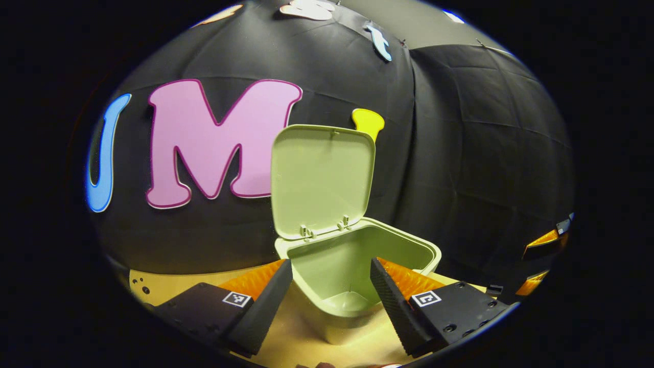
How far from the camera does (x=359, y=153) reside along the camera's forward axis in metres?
0.290

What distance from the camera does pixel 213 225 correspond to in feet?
0.979

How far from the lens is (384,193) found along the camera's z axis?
2.077 ft

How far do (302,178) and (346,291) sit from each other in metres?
0.422

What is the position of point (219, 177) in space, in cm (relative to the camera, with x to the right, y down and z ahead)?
(-22.7, -2.8, 28.5)

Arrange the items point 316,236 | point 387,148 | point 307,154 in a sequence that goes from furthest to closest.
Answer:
1. point 387,148
2. point 316,236
3. point 307,154

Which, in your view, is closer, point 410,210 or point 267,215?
point 267,215

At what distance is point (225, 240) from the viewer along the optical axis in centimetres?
32.3

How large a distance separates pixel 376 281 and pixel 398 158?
0.616 meters

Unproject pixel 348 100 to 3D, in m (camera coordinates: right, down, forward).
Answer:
(0.057, -0.288, 0.408)

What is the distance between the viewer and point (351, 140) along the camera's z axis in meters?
0.270

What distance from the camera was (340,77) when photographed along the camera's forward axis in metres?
0.371

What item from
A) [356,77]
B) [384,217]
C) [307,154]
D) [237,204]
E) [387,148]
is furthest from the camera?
[384,217]

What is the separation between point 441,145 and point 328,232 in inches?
27.17

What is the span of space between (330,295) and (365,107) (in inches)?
26.05

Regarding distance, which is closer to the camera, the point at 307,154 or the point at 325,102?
the point at 307,154

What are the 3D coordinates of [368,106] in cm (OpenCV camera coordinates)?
(12.8, -30.6, 46.0)

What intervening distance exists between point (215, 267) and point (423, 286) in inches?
19.49

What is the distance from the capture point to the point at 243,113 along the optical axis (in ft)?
0.888

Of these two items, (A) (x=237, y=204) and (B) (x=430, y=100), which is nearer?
(A) (x=237, y=204)

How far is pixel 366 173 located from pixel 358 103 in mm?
290

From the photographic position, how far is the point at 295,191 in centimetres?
23.7

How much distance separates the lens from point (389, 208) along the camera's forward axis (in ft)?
2.263
